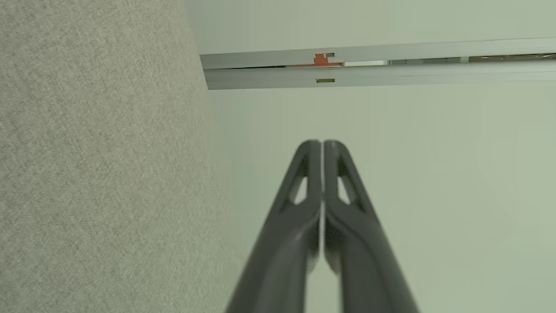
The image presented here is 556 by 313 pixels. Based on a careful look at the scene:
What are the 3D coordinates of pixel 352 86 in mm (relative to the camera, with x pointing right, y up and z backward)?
(143, 134, -738)

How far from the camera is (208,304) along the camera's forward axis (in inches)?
16.45

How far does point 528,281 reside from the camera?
0.948 metres

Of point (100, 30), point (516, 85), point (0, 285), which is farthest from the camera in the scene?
point (516, 85)

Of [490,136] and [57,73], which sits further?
[490,136]

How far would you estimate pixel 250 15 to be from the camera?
69.1 centimetres

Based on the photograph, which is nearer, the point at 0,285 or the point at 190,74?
the point at 0,285

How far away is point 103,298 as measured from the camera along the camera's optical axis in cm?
24.9

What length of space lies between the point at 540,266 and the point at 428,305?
29.7 cm

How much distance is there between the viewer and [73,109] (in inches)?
8.70

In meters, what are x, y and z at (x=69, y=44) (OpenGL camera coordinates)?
(-0.111, 0.060, -0.217)

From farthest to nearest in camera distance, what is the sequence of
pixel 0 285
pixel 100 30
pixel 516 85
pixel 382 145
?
pixel 382 145
pixel 516 85
pixel 100 30
pixel 0 285

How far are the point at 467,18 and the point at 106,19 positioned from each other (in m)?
0.567

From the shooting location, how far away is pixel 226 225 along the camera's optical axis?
0.477 m

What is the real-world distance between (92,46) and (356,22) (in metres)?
0.517

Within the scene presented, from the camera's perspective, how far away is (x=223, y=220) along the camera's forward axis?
472 millimetres

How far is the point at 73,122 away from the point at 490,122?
0.721 meters

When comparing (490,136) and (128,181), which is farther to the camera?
(490,136)

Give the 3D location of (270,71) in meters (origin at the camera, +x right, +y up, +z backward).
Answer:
(-0.013, 0.163, -0.753)

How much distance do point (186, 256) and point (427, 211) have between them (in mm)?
661

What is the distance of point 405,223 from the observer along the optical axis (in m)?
0.909

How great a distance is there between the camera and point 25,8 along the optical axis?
18.8 cm

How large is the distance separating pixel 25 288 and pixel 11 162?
0.059 metres
